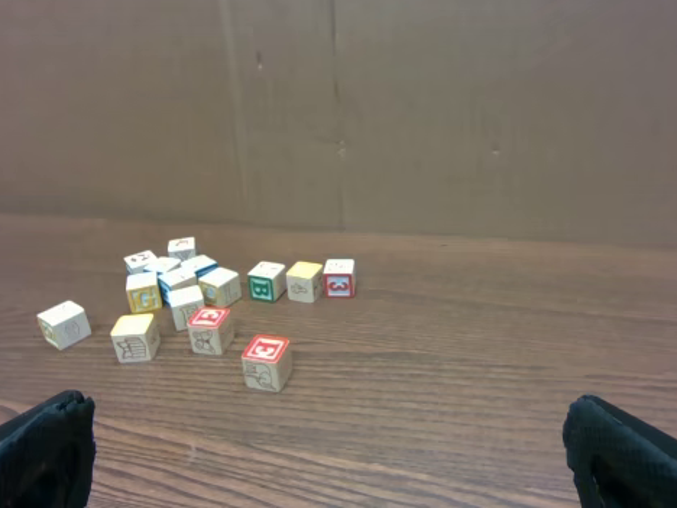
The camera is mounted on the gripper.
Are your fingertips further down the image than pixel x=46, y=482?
No.
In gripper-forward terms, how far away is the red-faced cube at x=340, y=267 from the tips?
The forward offset of the red-faced cube at x=340, y=267 from the gripper's fingertips along the tool axis is 14 inches.
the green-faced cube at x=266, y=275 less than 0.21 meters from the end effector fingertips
no
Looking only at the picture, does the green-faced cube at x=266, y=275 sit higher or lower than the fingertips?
In the picture, the green-faced cube at x=266, y=275 appears higher than the fingertips.
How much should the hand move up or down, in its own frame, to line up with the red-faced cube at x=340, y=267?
In gripper coordinates, the vertical correction needed to align with the red-faced cube at x=340, y=267 is 6 inches down.
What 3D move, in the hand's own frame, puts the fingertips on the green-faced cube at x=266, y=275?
The TCP reaches the green-faced cube at x=266, y=275 after a tool-frame translation of 3 inches to the left, 6 inches down and 14 inches forward.
